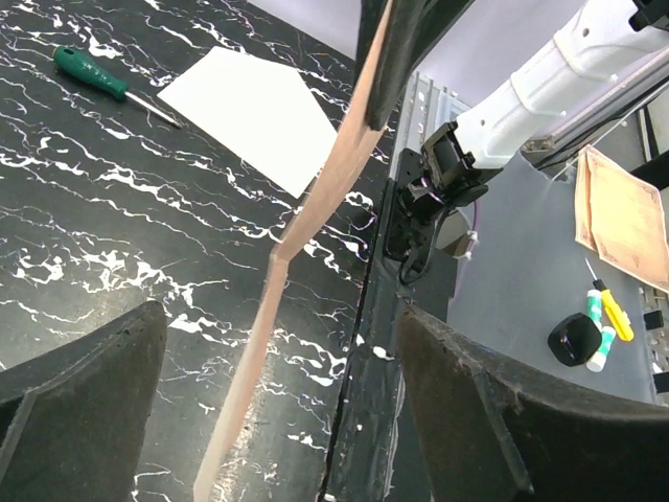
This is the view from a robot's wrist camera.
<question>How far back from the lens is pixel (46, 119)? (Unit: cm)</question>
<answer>46.8 centimetres</answer>
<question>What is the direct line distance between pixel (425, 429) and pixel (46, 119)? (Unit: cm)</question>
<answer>52.5 centimetres</answer>
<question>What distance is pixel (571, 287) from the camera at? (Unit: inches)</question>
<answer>29.7 inches</answer>
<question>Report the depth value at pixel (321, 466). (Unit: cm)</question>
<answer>44.8 centimetres</answer>
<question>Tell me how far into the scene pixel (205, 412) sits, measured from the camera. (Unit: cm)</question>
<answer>41.8 centimetres</answer>
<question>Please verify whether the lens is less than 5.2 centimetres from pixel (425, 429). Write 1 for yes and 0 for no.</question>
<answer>0</answer>
